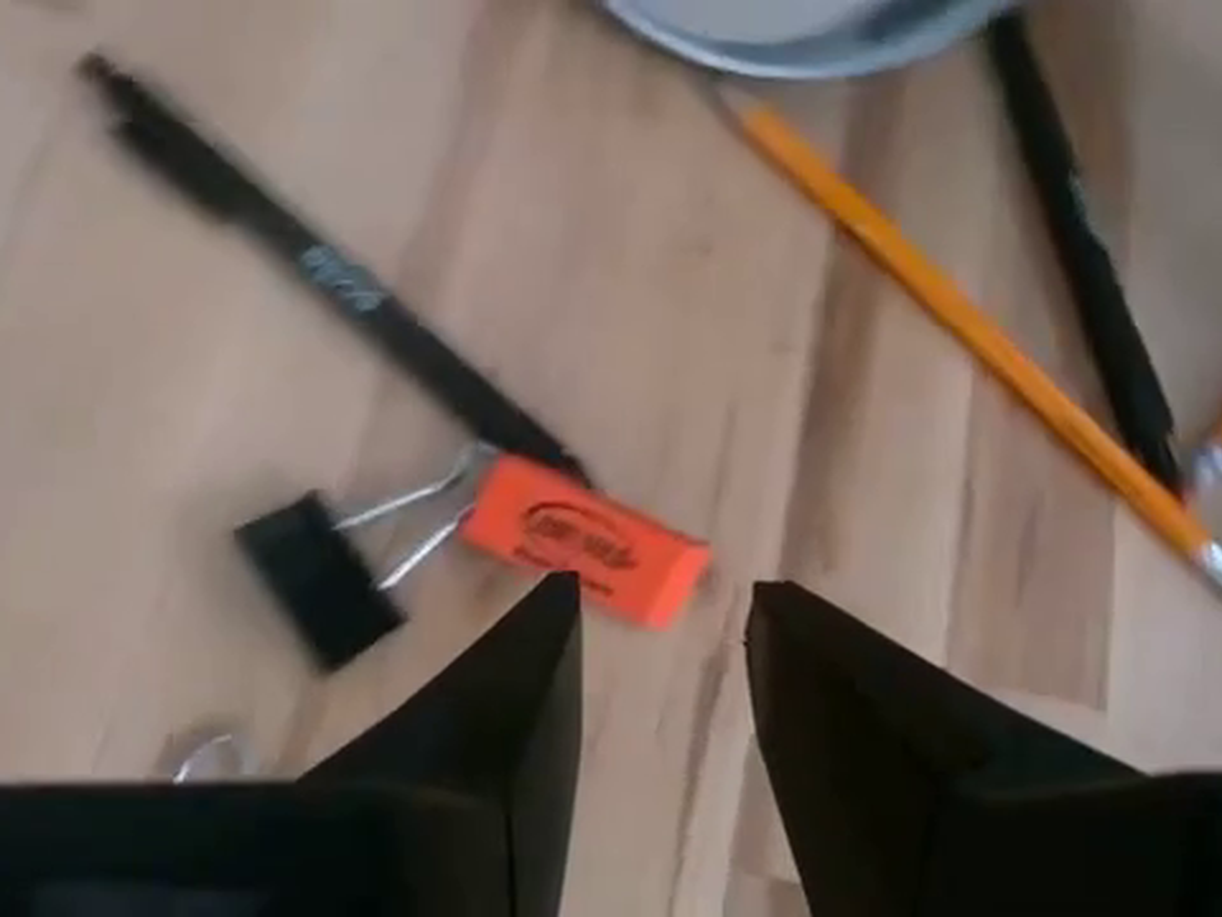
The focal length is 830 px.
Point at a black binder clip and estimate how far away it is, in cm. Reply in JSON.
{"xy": [311, 569], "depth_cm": 15.9}
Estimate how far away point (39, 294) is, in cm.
16.5
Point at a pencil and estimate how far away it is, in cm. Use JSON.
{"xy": [770, 131], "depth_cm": 20.7}
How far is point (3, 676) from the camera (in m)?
0.151
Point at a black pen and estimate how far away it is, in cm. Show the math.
Location: (154, 131)
Endpoints: (80, 68), (565, 473)
Apparent size = √((565 − 80)² + (473 − 68)²) = 632 px
Real size ≈ 13.6 cm
Distance from the camera = focal length × real size / apparent size = 830 × 13.6 / 632 = 17.9 cm
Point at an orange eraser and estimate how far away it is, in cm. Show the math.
Location: (543, 523)
Endpoints: (480, 491), (690, 593)
Apparent size = √((690 − 480)² + (593 − 491)²) = 233 px
Real size ≈ 5.0 cm
Distance from the camera = focal length × real size / apparent size = 830 × 5.0 / 233 = 17.8 cm
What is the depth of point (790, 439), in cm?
19.2
